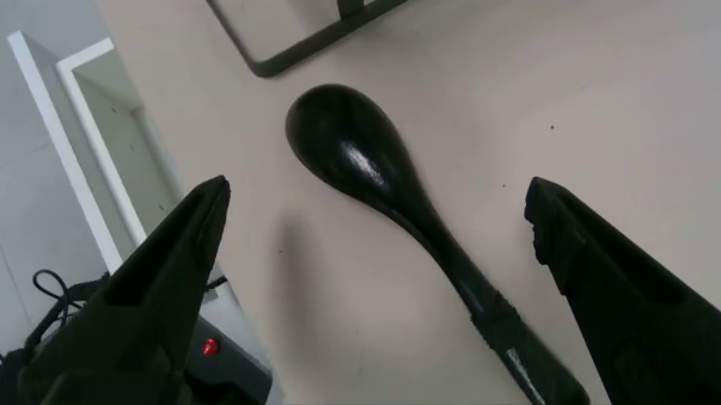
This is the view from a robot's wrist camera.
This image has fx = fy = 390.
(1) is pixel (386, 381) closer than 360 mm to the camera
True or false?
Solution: True
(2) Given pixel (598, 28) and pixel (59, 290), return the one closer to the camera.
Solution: pixel (598, 28)
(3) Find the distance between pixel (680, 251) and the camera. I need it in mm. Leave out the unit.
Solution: 164
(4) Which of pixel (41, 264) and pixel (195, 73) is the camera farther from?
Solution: pixel (41, 264)
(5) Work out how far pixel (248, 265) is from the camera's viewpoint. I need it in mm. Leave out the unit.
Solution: 160
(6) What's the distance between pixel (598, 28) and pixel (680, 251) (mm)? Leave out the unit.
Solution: 107
